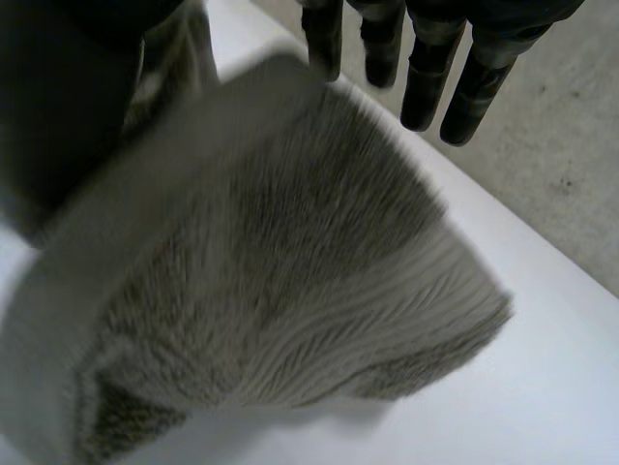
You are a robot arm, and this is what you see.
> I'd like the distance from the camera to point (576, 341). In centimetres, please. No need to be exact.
Roughly 39 centimetres
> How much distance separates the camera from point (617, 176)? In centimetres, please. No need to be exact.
Roughly 49 centimetres
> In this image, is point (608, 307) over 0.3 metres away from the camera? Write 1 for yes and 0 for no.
1
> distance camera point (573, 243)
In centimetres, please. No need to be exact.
Roughly 54 centimetres
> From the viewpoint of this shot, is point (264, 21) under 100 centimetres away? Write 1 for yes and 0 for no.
1
